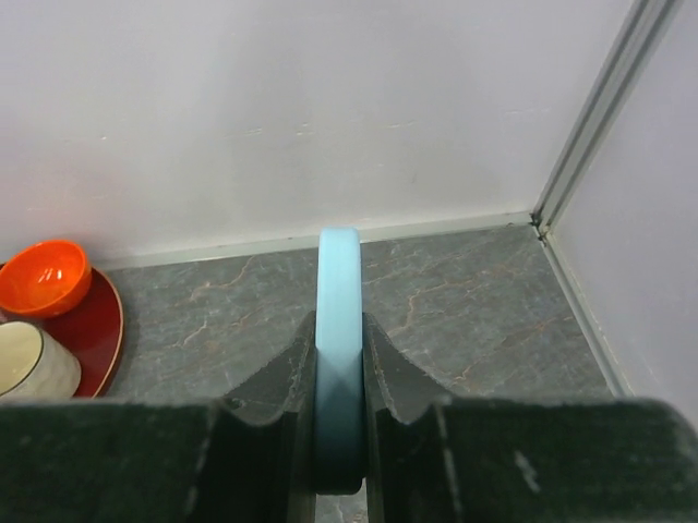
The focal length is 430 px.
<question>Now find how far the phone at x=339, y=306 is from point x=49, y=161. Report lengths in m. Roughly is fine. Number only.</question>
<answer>0.54</answer>
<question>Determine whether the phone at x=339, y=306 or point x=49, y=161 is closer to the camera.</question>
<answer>phone at x=339, y=306</answer>
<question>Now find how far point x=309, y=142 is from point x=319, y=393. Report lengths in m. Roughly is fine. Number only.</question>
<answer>0.46</answer>
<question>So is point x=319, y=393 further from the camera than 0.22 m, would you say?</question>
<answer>no</answer>
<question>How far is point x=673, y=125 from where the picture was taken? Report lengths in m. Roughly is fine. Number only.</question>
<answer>0.42</answer>
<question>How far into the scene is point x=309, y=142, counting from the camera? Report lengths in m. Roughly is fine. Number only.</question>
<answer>0.52</answer>
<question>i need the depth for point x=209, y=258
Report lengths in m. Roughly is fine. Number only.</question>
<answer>0.62</answer>
